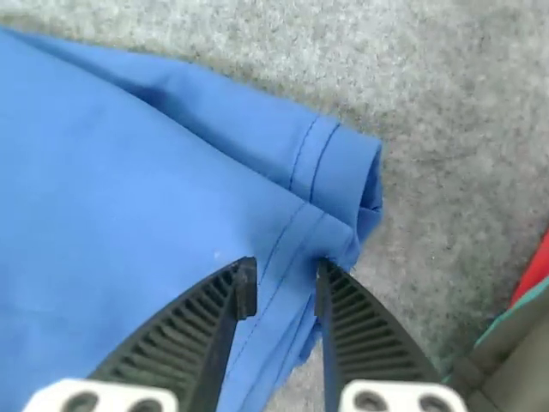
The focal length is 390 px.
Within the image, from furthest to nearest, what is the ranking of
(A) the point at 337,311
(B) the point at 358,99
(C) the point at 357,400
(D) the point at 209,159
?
1. (B) the point at 358,99
2. (D) the point at 209,159
3. (A) the point at 337,311
4. (C) the point at 357,400

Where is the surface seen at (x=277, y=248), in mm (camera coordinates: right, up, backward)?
(-2, -15, -139)

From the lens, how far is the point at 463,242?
0.580 ft

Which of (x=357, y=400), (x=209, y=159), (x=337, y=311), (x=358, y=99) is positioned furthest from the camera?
(x=358, y=99)

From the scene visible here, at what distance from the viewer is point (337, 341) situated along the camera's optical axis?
9.4 centimetres

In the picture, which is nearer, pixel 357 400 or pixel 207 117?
pixel 357 400

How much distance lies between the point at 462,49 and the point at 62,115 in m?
0.165

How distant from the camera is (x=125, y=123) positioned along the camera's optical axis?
0.139 m

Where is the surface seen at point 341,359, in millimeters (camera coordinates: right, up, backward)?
(13, -35, -88)

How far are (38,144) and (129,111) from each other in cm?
3.8

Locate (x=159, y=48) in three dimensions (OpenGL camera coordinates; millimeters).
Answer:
(-52, 67, -164)

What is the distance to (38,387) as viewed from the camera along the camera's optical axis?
6.32 inches

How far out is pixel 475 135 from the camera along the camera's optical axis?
0.173 m

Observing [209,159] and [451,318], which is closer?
[209,159]

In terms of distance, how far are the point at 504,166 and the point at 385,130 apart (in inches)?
2.23

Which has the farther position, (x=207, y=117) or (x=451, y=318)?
(x=451, y=318)

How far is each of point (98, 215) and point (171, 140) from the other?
0.042 meters

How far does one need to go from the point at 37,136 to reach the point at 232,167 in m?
0.073

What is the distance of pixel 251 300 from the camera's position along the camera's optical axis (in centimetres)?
12.5

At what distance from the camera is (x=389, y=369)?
0.275 feet

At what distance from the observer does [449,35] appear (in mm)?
169

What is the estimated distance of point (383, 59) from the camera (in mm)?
169
